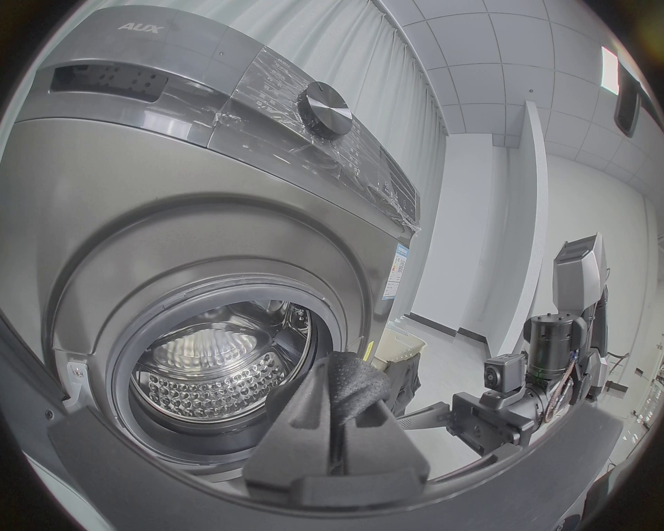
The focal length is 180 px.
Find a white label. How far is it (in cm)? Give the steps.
Location: (402, 251)
Endpoints: (388, 298), (404, 246)
Apparent size = √((404 - 388)² + (298 - 246)²) = 54 px
Real size ≈ 11.2 cm
Distance from the camera = focal length · real size / apparent size = 180 · 11.2 / 54 = 37.3 cm
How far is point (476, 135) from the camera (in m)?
1.714
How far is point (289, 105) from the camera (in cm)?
12.1
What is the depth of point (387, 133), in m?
1.079
